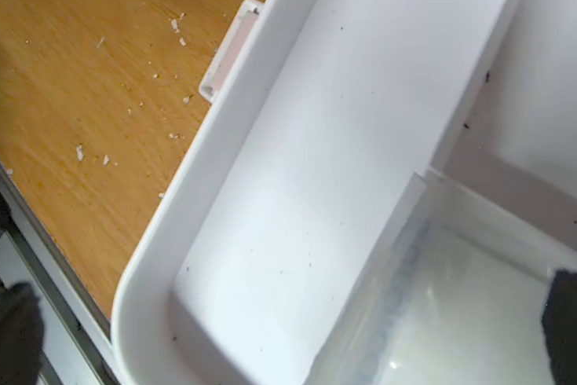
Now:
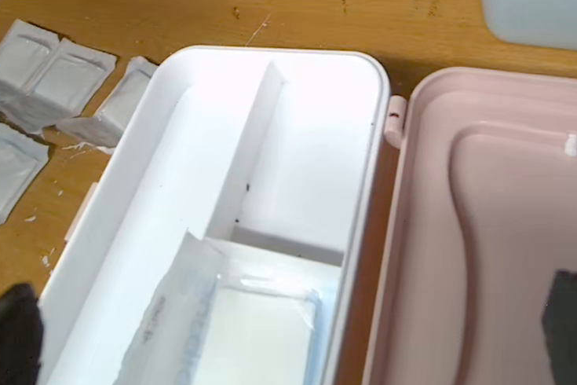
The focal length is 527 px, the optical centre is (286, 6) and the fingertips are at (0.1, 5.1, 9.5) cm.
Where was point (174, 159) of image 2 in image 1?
out of view
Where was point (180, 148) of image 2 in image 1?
out of view
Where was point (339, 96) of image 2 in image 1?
out of view
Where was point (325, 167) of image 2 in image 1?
out of view
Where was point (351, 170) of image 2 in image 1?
out of view
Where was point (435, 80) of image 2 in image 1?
out of view
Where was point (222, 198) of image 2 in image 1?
[462, 101]
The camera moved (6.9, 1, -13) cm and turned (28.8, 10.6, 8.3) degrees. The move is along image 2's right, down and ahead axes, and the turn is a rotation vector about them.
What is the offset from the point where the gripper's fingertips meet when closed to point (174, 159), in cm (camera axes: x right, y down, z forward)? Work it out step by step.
Same point in image 1: out of view, so can't triangulate
Depth by eye ≈ 32.3 cm
Right of the camera ≈ -6.8 cm
Down from the camera ≈ 8.8 cm
From the fingertips = (right, down, depth) − fingertips = (-6.8, 8.8, 32.3) − (0.1, 5.1, 9.5) = (-6.9, 3.7, 22.8) cm
Between the fingers? no
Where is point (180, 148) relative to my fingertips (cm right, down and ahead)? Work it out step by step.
Same point in image 1: out of view, so can't triangulate
Depth by eye ≈ 32.6 cm
Right of the camera ≈ -6.5 cm
Down from the camera ≈ 8.2 cm
From the fingertips = (right, down, depth) − fingertips = (-6.5, 8.2, 32.6) − (0.1, 5.1, 9.5) = (-6.6, 3.1, 23.1) cm
Between the fingers? no
